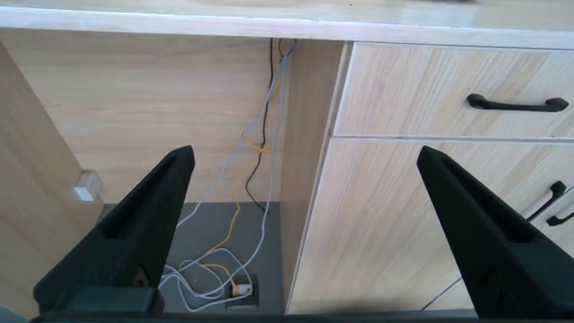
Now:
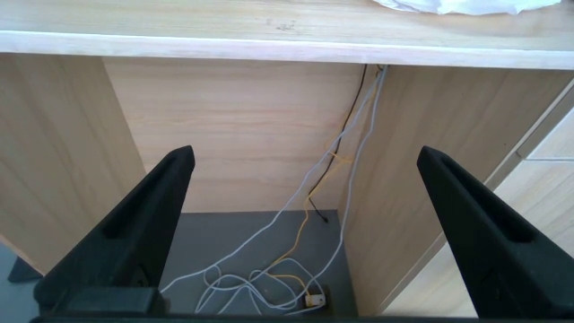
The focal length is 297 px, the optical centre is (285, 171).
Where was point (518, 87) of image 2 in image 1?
[325, 63]
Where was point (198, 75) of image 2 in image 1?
[106, 64]
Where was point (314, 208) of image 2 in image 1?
[252, 200]
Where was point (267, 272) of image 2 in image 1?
[198, 261]
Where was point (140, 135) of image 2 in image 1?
[63, 124]
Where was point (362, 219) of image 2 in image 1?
[285, 209]
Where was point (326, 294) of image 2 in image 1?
[254, 284]
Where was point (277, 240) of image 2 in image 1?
[213, 230]
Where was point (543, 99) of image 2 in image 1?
[333, 73]
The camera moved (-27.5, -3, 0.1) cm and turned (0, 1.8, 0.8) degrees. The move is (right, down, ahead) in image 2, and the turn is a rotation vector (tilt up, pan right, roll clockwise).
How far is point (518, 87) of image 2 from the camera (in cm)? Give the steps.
Match in image 1: (325, 63)
Lens distortion: small
Corrected for the turn = (325, 63) rotated by (0, -1.8, -0.8) degrees = (314, 63)
Disparity in x = 314 - 518 = -204 px
Pixels from centre = 314 - 285 = 29 px
Depth = (focal length · move right - pixels from centre · move ahead) / disparity = (297 · (-27.5) - 29 · 0.1) / (-204) = (-8167.5 - 2.9) / (-204) = -8170.4 / (-204) = 40.1 cm
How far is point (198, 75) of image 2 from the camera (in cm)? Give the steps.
Match in image 1: (106, 64)
Lens distortion: small
Corrected for the turn = (106, 64) rotated by (0, -1.8, -0.8) degrees = (92, 64)
Disparity in x = 92 - 198 = -106 px
Pixels from centre = 92 - 285 = -193 px
Depth = (focal length · move right - pixels from centre · move ahead) / disparity = (297 · (-27.5) - (-193) · 0.1) / (-106) = (-8167.5 - (-19.3)) / (-106) = -8148.2 / (-106) = 76.9 cm
